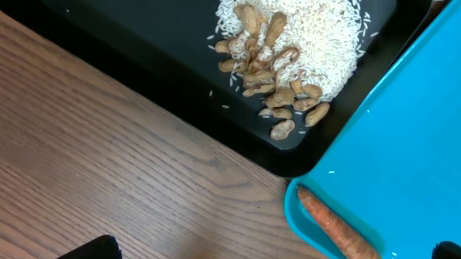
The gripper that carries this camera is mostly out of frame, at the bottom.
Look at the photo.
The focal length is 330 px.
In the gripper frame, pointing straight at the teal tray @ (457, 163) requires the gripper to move down.
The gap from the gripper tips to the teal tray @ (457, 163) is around 27.8 cm.
